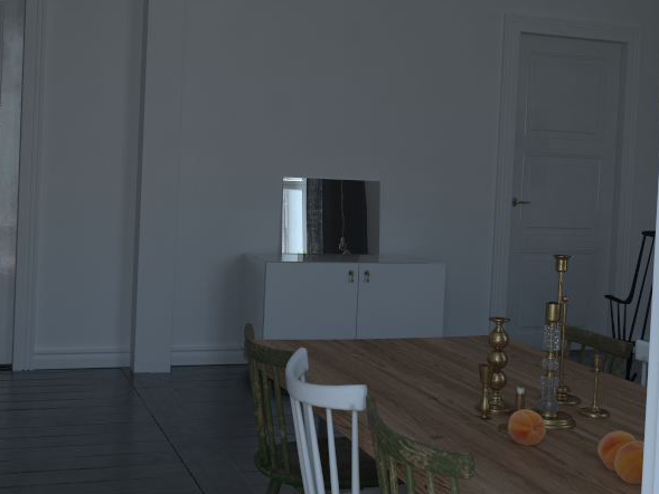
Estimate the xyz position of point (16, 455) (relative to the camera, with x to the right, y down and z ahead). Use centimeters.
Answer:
(-138, 91, 439)

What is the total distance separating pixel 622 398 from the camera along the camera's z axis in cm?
284

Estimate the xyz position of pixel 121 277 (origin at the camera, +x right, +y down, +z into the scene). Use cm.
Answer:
(-131, 19, 622)

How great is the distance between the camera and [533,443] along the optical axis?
230 cm

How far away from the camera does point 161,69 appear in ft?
19.6

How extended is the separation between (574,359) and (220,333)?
2612 mm

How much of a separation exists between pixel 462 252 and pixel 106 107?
2.67 meters

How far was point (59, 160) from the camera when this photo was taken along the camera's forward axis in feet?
19.8

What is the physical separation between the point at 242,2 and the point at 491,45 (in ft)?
6.04

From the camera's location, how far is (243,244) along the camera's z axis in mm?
6471

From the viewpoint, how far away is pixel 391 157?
6.77 metres

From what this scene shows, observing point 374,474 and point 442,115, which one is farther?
point 442,115

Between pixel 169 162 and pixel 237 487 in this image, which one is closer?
pixel 237 487

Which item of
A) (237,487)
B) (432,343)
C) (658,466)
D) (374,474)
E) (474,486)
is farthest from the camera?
(237,487)

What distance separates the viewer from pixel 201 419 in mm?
5117

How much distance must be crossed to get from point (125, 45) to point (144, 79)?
0.30m

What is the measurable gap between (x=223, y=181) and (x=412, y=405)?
3941 millimetres

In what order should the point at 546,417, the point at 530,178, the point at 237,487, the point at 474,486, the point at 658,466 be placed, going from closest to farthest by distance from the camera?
the point at 658,466 → the point at 474,486 → the point at 546,417 → the point at 237,487 → the point at 530,178

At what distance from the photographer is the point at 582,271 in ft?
24.4

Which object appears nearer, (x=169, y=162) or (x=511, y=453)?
(x=511, y=453)

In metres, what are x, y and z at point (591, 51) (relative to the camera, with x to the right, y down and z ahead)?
(1.96, -1.46, 7.29)

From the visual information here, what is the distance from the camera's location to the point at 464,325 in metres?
7.09

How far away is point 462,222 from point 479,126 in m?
0.70
